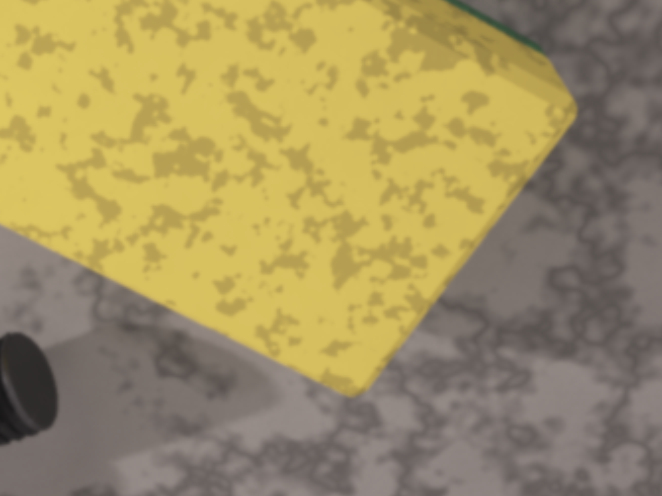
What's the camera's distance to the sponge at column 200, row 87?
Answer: 16.3 cm
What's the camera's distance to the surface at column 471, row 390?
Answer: 22.3 cm
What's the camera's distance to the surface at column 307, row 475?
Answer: 23.3 cm
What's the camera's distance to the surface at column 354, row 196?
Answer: 17.2 cm
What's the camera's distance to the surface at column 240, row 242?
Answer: 17.5 cm
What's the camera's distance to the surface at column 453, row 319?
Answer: 21.5 cm
